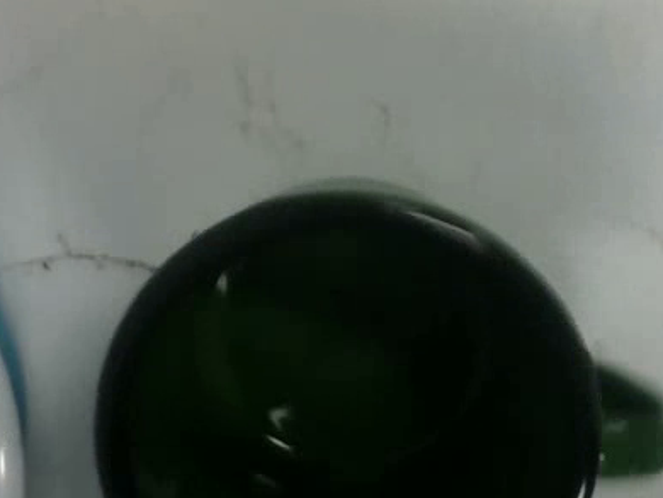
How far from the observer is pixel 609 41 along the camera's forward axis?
24.8 centimetres

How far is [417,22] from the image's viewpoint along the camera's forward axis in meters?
0.248

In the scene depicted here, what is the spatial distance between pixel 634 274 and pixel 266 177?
0.096 meters

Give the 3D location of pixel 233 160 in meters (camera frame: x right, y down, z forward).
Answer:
(-0.024, -0.022, 0.257)

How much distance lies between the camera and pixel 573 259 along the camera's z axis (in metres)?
0.259

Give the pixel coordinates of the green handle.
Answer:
(636, 422)

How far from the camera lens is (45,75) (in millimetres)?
255

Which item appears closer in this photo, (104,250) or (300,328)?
(300,328)

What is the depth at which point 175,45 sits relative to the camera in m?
0.252

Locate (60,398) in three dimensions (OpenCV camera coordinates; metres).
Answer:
(-0.072, 0.040, 0.274)

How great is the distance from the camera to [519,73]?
0.820 feet

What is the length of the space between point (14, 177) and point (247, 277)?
0.068 metres

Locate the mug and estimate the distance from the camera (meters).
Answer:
(357,398), 0.244 meters

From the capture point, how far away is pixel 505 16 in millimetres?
247

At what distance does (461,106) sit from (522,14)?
2.5cm

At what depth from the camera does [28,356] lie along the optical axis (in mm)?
272

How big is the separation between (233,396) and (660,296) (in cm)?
11.1
